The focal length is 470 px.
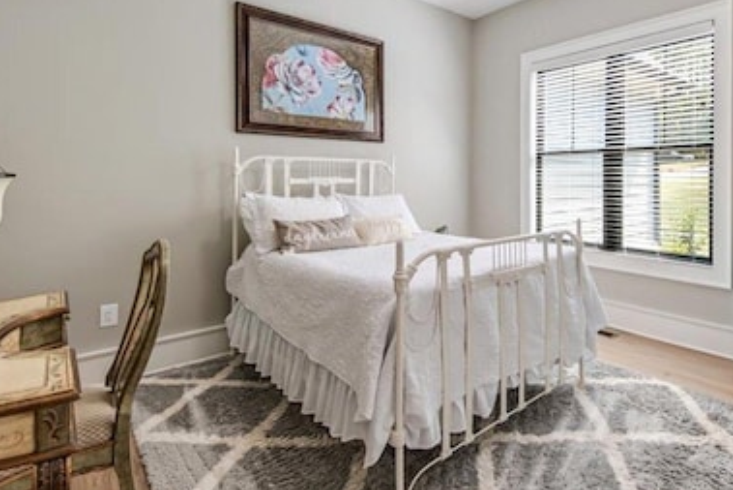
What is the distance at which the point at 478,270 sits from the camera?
2049 millimetres

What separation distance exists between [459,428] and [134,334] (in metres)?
1.22

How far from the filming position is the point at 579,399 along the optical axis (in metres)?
2.47

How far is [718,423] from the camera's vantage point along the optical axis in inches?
83.2

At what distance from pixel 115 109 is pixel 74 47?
37cm

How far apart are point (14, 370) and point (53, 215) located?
70.1 inches

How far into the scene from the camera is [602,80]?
344 centimetres

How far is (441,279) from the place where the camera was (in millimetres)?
1805

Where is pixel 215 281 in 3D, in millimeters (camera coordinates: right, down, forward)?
(-941, 212, 3459)

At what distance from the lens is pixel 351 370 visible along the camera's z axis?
1.90 metres

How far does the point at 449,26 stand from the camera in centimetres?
436

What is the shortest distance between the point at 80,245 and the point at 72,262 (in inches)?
3.9

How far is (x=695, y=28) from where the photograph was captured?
2744 mm

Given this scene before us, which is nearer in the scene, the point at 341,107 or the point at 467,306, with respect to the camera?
the point at 467,306

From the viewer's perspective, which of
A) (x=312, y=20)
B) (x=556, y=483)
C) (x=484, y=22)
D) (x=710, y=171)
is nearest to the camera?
(x=556, y=483)

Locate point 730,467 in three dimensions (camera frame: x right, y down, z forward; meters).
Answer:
(1.48, 0.91, 1.80)

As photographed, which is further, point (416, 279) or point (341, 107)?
point (341, 107)

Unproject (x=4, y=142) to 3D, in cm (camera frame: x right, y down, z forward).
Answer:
(-179, -56, 278)

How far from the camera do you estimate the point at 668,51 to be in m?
2.95

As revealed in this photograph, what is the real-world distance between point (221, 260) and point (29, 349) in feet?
4.83

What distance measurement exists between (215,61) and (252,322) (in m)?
1.71

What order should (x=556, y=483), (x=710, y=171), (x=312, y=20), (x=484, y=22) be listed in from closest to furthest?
(x=556, y=483), (x=710, y=171), (x=312, y=20), (x=484, y=22)

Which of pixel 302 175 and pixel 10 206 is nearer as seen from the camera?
pixel 10 206
